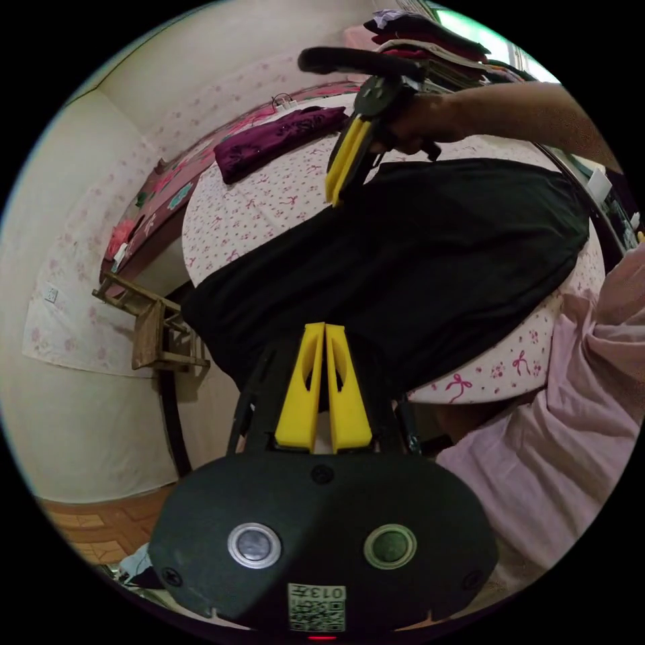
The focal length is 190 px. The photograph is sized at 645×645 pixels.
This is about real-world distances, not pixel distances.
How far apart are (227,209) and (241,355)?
0.43 m

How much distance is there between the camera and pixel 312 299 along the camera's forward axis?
262 millimetres

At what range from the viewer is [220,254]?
14.96 inches

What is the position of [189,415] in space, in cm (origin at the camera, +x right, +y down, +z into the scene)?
(-137.3, 89.2, 149.3)

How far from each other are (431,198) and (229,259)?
0.43 metres

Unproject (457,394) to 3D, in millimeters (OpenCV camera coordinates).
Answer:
(177, 90, 208)

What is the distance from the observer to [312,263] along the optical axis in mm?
273

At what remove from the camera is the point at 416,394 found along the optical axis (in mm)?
222

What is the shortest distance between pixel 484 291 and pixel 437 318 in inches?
3.78

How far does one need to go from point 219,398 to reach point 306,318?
161.0 centimetres

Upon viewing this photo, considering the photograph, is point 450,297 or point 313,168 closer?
point 450,297

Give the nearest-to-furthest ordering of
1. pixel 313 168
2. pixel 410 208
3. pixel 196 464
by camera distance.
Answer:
pixel 410 208 < pixel 313 168 < pixel 196 464

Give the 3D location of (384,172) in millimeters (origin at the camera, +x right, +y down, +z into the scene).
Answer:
(129, -337, 318)

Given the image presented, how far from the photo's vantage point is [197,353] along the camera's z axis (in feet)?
5.19

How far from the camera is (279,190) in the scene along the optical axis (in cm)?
39.3

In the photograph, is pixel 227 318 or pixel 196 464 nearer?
pixel 227 318

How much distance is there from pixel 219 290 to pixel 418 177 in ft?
1.42

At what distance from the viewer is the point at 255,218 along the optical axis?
0.38 m

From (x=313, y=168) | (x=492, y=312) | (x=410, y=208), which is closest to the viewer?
(x=492, y=312)

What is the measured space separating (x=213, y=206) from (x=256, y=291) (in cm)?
44.8

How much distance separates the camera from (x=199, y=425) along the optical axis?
143.9 cm

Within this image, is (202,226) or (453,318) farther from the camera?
(202,226)

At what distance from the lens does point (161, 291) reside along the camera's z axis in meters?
1.51
